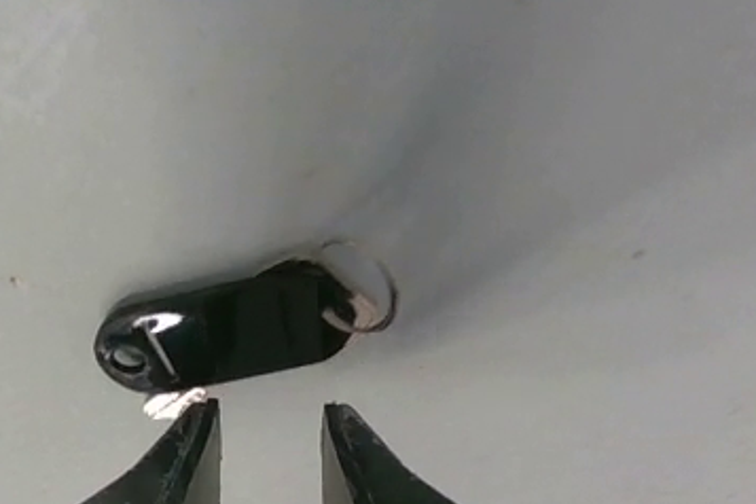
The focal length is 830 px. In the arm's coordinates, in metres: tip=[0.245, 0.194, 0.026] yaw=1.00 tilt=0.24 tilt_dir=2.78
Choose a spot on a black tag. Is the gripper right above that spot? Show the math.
Black tag: pixel (227, 327)
Where the gripper would land: (272, 381)
Gap right in the picture ≈ -0.007 m
Gap up in the picture ≈ 0.013 m
Picture right, in the arm's axes = (cos(yaw), sin(yaw)) = (cos(1.00), sin(1.00)) = (0.540, 0.841)
Picture up, in the arm's axes = (-sin(yaw), cos(yaw)) = (-0.841, 0.540)
Move = gap right × picture right + gap up × picture up = -0.007 × (0.540, 0.841) + 0.013 × (-0.841, 0.540) = (-0.015, 0.001) m
New position = tip + move = (0.245, 0.194) + (-0.015, 0.001) = (0.230, 0.195) m
Distance to move = √((-0.015)² + 0.001²) = 0.015 m
Lined up (within 0.02 m)? 0.015 < 0.02, so yes
